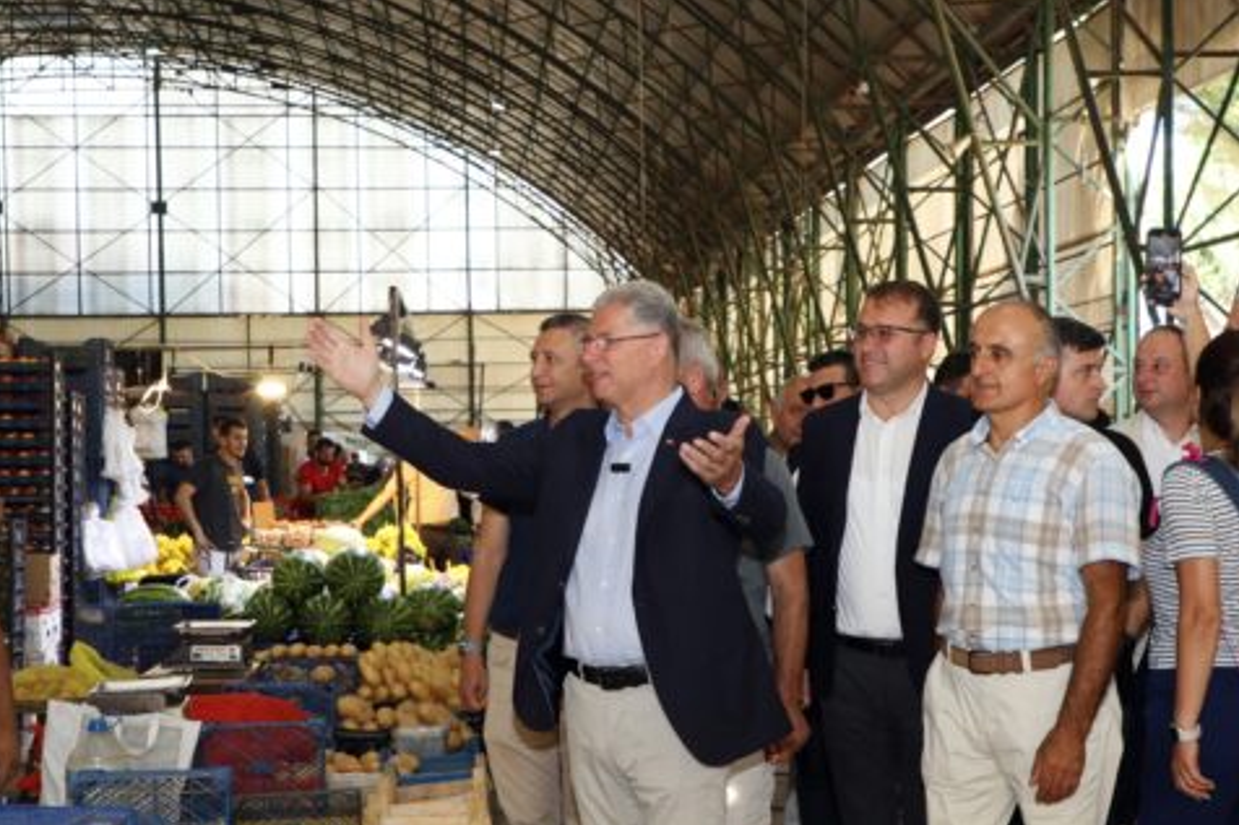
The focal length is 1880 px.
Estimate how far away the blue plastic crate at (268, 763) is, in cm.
497.3
